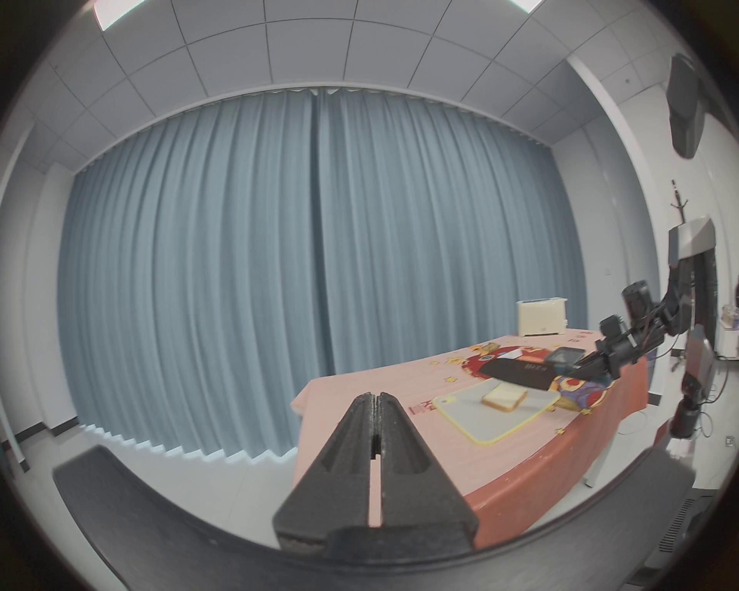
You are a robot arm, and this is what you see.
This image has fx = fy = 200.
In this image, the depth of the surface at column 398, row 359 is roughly 4.1 feet.
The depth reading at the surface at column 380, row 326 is 4.2 feet.
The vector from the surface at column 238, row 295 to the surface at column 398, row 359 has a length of 3.5 feet.
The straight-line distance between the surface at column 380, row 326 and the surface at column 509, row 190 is 5.8 feet.
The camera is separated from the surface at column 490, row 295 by 4.8 feet.
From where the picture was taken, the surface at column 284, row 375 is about 3.6 feet away.
